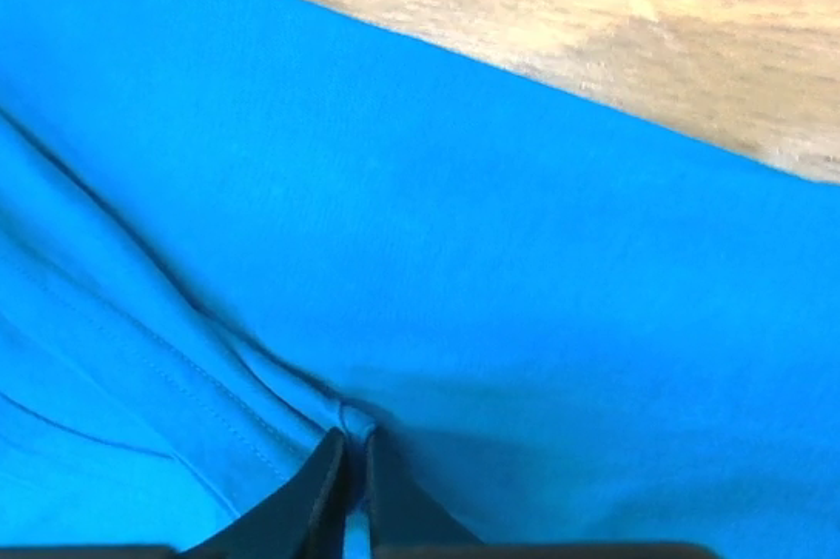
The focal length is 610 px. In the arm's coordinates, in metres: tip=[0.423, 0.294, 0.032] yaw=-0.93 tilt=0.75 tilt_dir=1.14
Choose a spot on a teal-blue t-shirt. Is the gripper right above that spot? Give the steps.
Teal-blue t-shirt: pixel (264, 220)
Where the gripper would land: (359, 440)
Offset right in the picture ≈ -0.026 m
Offset up in the picture ≈ 0.053 m
Picture right, in the arm's axes = (cos(yaw), sin(yaw)) = (cos(-0.93), sin(-0.93)) = (0.598, -0.802)
Picture up, in the arm's axes = (-sin(yaw), cos(yaw)) = (0.802, 0.598)
Move = offset right × picture right + offset up × picture up = -0.026 × (0.598, -0.802) + 0.053 × (0.802, 0.598) = (0.027, 0.053) m
Target = tip + move = (0.423, 0.294) + (0.027, 0.053) = (0.450, 0.347) m
Length of the move = √(0.027² + 0.053²) = 0.059 m
Lined up (within 0.02 m)? 0.059 ≥ 0.02, so no
